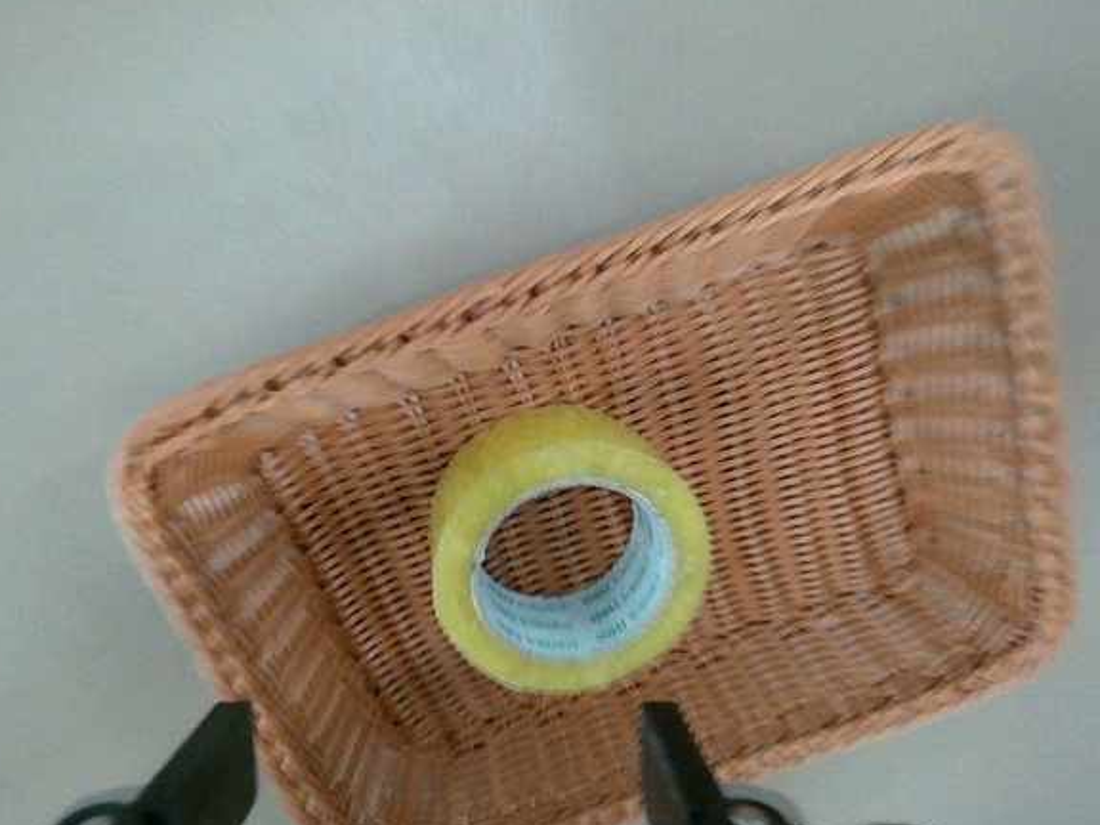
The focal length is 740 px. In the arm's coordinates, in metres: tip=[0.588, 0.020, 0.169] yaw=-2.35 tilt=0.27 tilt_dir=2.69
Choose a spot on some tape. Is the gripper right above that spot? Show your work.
Tape: pixel (575, 642)
Where the gripper would land: (436, 477)
Offset right in the picture ≈ 0.054 m
Offset up in the picture ≈ -0.068 m
Picture right, in the arm's axes = (cos(yaw), sin(yaw)) = (cos(-2.35), sin(-2.35)) = (-0.703, -0.711)
Picture up, in the arm's axes = (-sin(yaw), cos(yaw)) = (0.711, -0.703)
Move = offset right * picture right + offset up * picture up = 0.054 * (-0.703, -0.711) + (-0.068) * (0.711, -0.703) = (-0.086, 0.009) m
New position = tip + move = (0.588, 0.020) + (-0.086, 0.009) = (0.502, 0.029) m
Distance to move = sqrt((-0.086)^2 + 0.009^2) = 0.086 m
Lined up (within 0.02 m)? 0.086 >= 0.02, so no
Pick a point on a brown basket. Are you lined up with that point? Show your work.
Brown basket: pixel (825, 340)
Where the gripper would land: (436, 477)
Offset right in the picture ≈ 0.172 m
Offset up in the picture ≈ 0.046 m
Picture right, in the arm's axes = (cos(yaw), sin(yaw)) = (cos(-2.35), sin(-2.35)) = (-0.703, -0.711)
Picture up, in the arm's axes = (-sin(yaw), cos(yaw)) = (0.711, -0.703)
Move = offset right * picture right + offset up * picture up = 0.172 * (-0.703, -0.711) + 0.046 * (0.711, -0.703) = (-0.088, -0.155) m
New position = tip + move = (0.588, 0.020) + (-0.088, -0.155) = (0.500, -0.135) m
Distance to move = sqrt((-0.088)^2 + (-0.155)^2) = 0.178 m
Lined up (within 0.02 m)? 0.178 >= 0.02, so no
